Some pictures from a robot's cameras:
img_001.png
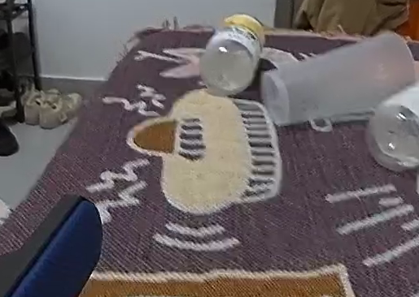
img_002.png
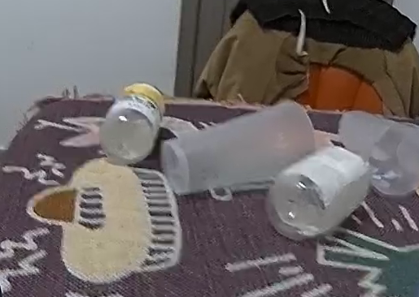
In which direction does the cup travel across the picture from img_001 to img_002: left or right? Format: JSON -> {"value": "left"}
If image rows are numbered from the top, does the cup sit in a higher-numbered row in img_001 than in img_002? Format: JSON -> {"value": "no"}
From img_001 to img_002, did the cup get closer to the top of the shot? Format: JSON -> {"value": "no"}
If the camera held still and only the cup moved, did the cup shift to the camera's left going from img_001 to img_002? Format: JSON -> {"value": "yes"}
